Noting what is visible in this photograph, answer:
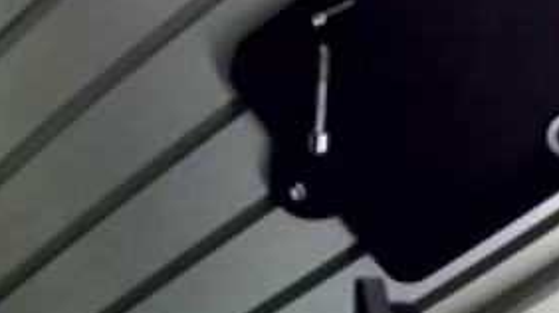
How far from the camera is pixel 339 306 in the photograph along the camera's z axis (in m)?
0.410

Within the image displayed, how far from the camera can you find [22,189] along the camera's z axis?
1.273 feet

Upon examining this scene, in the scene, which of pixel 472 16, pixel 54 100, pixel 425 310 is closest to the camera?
pixel 472 16

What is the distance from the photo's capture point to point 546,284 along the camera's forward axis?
1.300ft

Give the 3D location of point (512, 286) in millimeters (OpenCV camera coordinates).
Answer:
(130, 71, 405)

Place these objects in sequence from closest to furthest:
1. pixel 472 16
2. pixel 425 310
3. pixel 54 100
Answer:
pixel 472 16 < pixel 54 100 < pixel 425 310

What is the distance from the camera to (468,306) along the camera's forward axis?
0.410 meters

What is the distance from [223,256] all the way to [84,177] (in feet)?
0.276

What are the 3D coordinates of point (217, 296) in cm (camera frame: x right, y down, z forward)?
(-3.4, 7.6, 40.9)

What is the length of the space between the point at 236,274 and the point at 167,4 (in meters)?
0.148

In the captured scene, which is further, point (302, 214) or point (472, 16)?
point (302, 214)

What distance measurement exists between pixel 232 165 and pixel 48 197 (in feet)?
0.329

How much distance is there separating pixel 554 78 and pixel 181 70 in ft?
0.595

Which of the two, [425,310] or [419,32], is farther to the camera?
[425,310]

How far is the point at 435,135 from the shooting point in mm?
367

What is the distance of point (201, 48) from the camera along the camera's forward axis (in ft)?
1.179

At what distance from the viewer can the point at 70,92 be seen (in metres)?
0.367

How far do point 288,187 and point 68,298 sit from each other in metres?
0.144

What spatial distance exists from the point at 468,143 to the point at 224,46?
0.128m

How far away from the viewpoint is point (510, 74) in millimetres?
355

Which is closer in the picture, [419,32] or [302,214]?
[419,32]

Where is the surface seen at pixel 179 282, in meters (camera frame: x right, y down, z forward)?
(-0.054, 0.068, 0.406)

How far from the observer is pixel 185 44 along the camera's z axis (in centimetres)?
35.8
